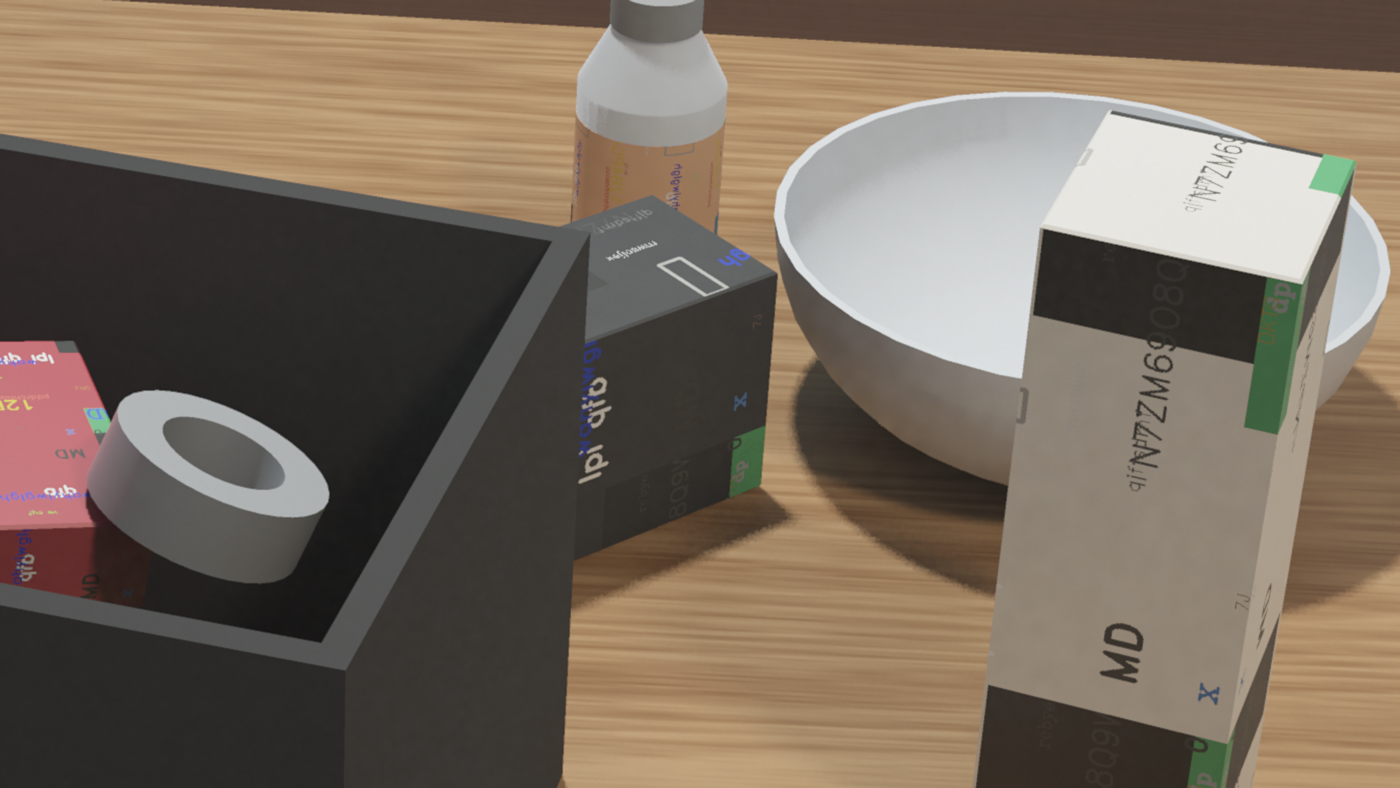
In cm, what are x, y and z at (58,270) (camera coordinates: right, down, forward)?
(-16.7, -3.2, 99.3)

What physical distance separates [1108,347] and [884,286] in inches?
12.95

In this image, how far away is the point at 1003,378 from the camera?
111.1cm

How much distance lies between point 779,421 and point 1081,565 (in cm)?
26.9

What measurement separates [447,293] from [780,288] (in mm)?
331

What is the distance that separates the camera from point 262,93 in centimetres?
138.8

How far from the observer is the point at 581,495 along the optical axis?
112.6cm

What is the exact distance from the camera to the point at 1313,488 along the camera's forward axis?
1198 mm

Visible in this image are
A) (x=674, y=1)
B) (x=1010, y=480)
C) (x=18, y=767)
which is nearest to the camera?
(x=18, y=767)

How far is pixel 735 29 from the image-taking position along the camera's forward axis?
2880mm

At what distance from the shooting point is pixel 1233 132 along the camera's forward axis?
125.4 centimetres

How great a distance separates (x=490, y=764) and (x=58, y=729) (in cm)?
15.9

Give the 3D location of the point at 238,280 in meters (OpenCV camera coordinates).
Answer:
(-0.119, -0.029, 0.982)

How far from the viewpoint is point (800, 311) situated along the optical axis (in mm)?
1164

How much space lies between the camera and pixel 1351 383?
4.119 feet

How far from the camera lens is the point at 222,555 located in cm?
89.7

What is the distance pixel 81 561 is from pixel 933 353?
1.000 ft

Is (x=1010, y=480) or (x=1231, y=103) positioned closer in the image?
(x=1010, y=480)

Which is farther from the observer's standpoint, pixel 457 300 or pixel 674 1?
pixel 674 1

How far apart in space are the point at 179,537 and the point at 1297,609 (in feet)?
1.275

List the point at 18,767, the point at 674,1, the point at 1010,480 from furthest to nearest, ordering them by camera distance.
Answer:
the point at 674,1, the point at 1010,480, the point at 18,767

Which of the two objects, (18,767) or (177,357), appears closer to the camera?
(18,767)

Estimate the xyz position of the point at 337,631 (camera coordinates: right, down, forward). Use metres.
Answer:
(-0.076, 0.050, 0.803)
